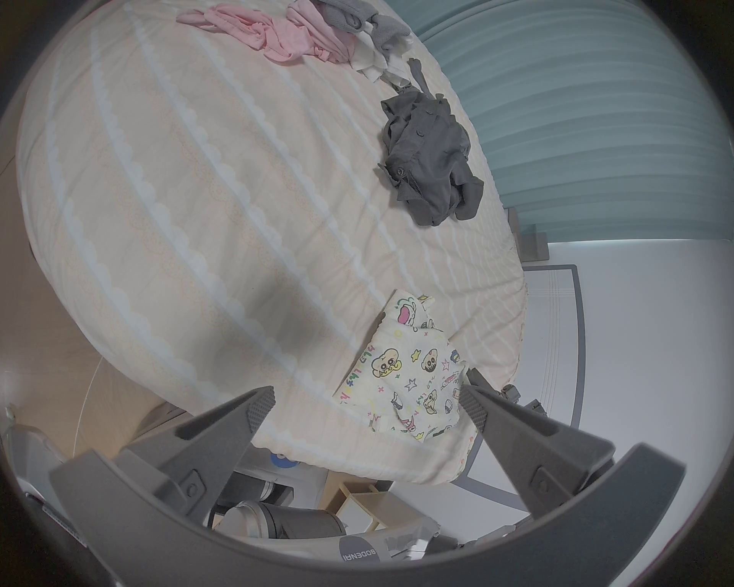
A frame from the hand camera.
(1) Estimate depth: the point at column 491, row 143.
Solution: I'd say 99.7 cm.
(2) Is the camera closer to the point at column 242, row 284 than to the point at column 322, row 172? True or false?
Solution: true
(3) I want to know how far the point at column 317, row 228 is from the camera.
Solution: About 23.0 cm.
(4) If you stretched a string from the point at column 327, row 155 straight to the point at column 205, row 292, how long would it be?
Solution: I'd say 22.7 cm.
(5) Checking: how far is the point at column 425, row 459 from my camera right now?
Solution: Somewhere near 41.6 cm.
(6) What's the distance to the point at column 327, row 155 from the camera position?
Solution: The camera is 23.5 cm from the point at column 327, row 155.
